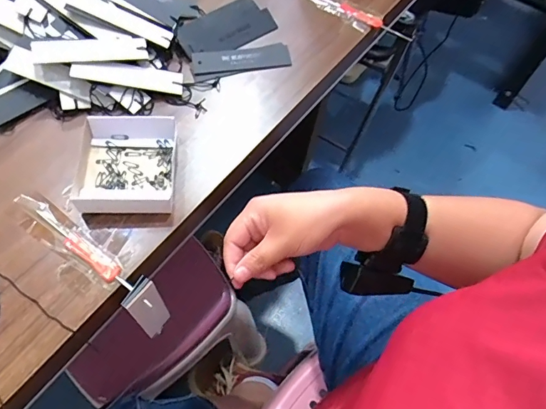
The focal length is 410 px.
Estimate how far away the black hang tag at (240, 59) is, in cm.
53.1
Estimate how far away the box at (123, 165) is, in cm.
43.7
